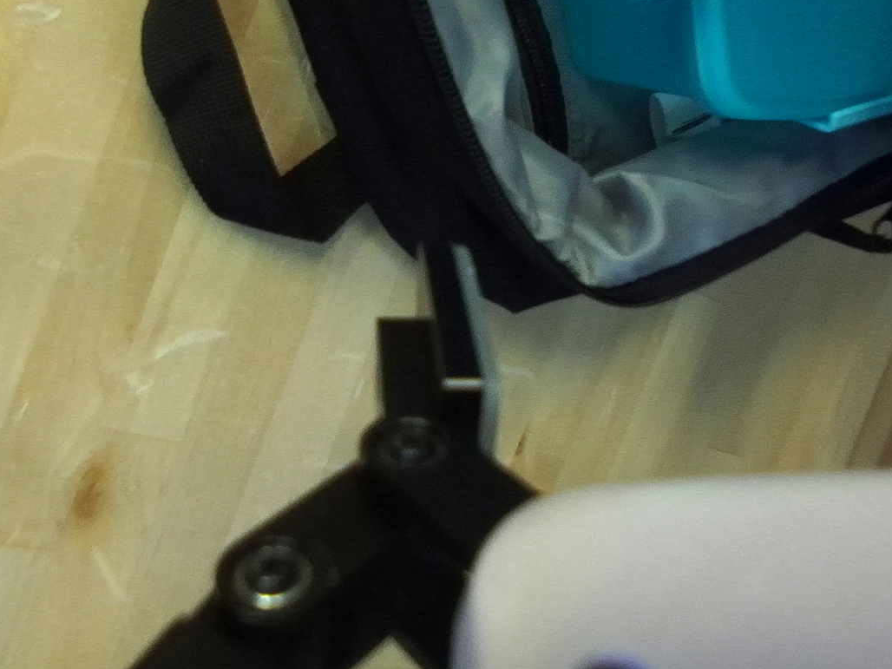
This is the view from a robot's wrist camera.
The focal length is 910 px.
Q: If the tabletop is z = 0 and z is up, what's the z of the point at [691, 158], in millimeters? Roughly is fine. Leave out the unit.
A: 61
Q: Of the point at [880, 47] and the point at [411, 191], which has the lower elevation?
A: point at [411, 191]
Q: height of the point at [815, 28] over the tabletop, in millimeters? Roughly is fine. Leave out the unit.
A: 99
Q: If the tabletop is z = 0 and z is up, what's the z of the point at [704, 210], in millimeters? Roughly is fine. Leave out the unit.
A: 73
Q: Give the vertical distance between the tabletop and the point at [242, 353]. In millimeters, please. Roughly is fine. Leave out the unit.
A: 0
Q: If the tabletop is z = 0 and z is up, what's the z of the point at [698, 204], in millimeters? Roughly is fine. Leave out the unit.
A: 72
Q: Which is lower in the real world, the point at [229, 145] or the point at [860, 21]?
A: point at [229, 145]
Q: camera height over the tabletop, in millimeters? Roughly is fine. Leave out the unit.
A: 267
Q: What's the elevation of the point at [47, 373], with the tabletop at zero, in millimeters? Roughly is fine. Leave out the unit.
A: 0
